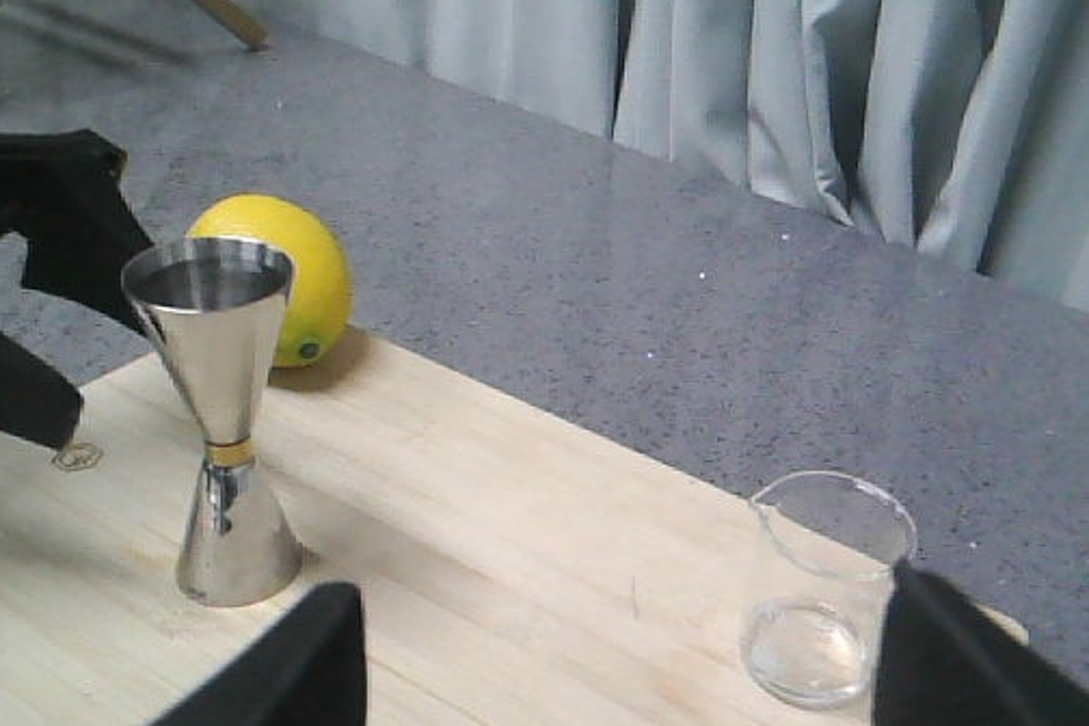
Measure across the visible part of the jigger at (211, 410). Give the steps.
True span: about 12.1 cm
Edge pixels: (205, 238), (218, 605)
Span in the image = sqrt((218 - 205)^2 + (605 - 238)^2) = 367 px
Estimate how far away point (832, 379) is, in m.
0.548
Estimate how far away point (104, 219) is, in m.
0.354
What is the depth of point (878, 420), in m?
0.522
